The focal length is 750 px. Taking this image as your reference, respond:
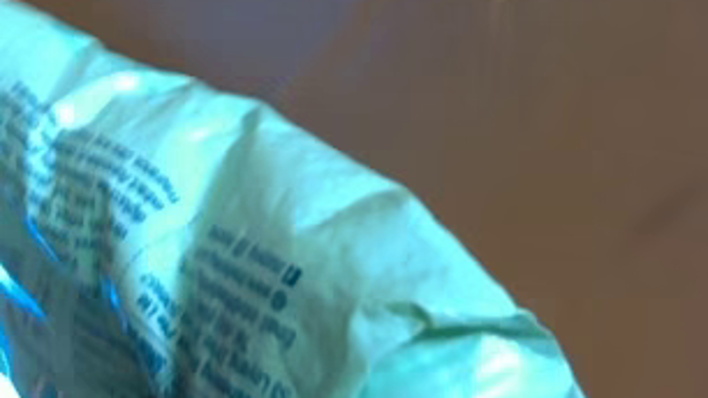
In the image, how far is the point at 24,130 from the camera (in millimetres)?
98

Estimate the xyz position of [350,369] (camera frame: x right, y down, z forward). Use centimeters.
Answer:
(0.0, 1.5, 7.0)

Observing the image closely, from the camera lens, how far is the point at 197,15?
0.267 meters

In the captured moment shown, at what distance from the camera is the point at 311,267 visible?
0.077m

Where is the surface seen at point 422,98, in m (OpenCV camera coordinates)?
(0.024, -0.037, 0.270)

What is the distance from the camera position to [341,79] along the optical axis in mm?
273

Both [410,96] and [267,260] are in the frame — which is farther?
[410,96]

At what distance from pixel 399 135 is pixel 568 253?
0.272 ft

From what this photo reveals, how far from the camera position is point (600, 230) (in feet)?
0.962

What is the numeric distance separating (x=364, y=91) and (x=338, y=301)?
0.207 meters

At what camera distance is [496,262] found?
0.319m

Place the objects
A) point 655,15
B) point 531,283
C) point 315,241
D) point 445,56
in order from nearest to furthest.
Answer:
1. point 315,241
2. point 655,15
3. point 445,56
4. point 531,283

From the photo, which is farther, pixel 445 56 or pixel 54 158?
pixel 445 56

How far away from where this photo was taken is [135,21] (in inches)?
10.87

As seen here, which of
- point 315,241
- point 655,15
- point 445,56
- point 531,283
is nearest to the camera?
point 315,241

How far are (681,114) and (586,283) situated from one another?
0.089 meters

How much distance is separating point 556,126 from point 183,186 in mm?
200

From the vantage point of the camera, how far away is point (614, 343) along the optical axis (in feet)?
1.099

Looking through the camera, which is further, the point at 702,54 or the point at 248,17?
the point at 248,17

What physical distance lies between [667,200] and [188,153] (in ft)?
0.745

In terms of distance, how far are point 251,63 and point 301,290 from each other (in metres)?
0.212

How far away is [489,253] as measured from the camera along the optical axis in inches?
12.42

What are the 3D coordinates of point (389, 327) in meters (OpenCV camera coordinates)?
(0.003, 0.012, 0.071)
